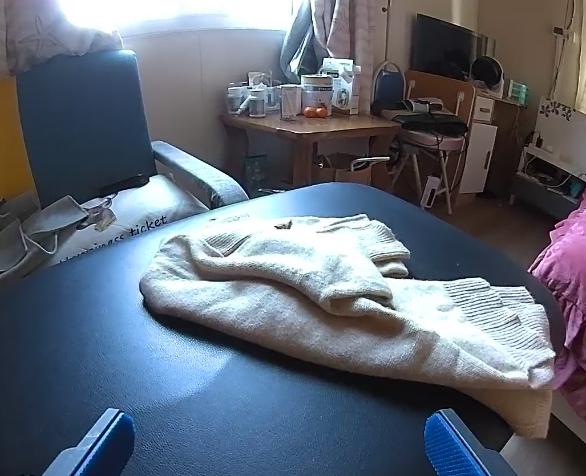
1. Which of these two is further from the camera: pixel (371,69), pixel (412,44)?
pixel (412,44)
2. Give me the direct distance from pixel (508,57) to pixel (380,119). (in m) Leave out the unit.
1.77
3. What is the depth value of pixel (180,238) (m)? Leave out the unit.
0.48
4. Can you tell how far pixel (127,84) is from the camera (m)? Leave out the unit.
0.95
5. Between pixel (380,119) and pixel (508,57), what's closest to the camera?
pixel (380,119)
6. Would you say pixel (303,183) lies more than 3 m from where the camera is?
No.
